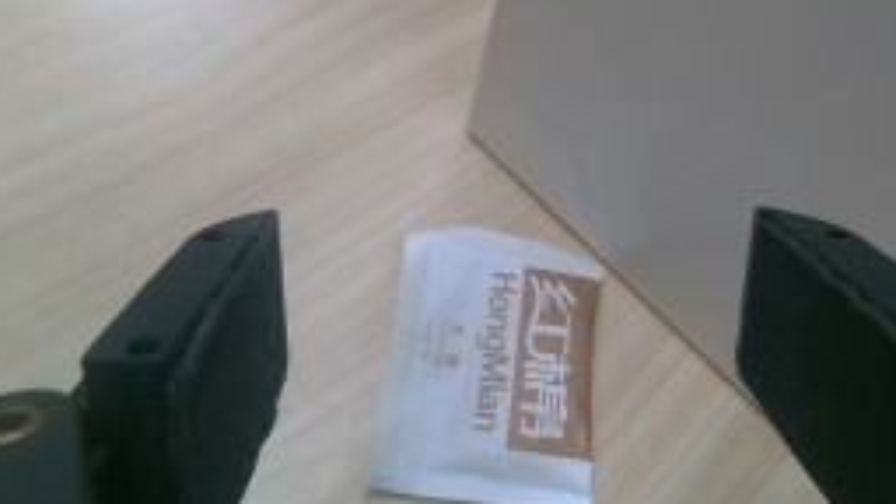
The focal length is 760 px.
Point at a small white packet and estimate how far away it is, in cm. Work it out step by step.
Pixel: (484, 414)
Endpoints: (479, 502), (509, 238)
Apparent size = √((509 - 479)² + (502 - 238)²) = 266 px
True size ≈ 6.3 cm
Depth = focal length × true size / apparent size = 760 × 6.3 / 266 = 18.0 cm
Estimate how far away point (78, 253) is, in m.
0.18
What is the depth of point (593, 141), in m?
0.18
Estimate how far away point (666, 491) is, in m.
0.17
